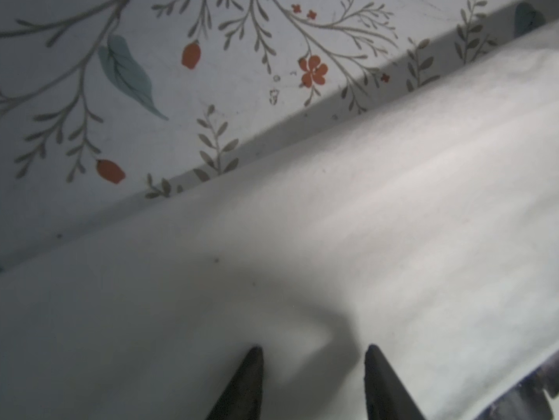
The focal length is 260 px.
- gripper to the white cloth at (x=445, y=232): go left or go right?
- right
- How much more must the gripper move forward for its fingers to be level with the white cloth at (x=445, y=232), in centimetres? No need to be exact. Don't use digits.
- three centimetres
